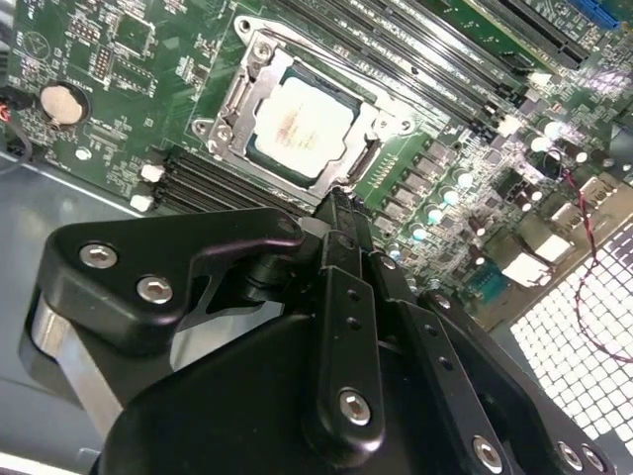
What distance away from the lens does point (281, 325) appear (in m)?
0.082

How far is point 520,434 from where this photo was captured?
0.278ft

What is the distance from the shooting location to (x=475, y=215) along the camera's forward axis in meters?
0.237

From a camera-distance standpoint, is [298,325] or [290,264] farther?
[290,264]

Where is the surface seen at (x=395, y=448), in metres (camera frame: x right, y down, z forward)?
(0.014, 0.036, 0.066)

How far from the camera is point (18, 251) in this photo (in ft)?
0.804

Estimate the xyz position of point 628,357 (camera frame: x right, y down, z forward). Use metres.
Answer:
(0.139, 0.054, 0.172)

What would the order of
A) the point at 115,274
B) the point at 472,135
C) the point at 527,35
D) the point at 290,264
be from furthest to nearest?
the point at 472,135 → the point at 527,35 → the point at 290,264 → the point at 115,274

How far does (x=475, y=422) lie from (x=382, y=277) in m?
0.050

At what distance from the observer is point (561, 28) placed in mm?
183

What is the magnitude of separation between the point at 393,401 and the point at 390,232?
0.174 m

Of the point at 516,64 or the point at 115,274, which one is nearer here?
the point at 115,274

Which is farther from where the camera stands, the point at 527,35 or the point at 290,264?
the point at 527,35

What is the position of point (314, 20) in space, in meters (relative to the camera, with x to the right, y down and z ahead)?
(0.000, -0.100, 0.181)

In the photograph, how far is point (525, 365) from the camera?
21.5 centimetres

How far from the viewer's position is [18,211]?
210 mm

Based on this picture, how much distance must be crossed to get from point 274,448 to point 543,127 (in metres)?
0.210

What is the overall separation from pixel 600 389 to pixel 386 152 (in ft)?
0.499

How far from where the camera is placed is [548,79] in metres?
0.193

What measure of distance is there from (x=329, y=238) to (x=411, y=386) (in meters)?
0.050

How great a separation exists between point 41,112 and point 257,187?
12.0 cm

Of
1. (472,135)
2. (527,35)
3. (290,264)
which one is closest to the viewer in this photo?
(290,264)

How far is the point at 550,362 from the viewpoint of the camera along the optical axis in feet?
0.667
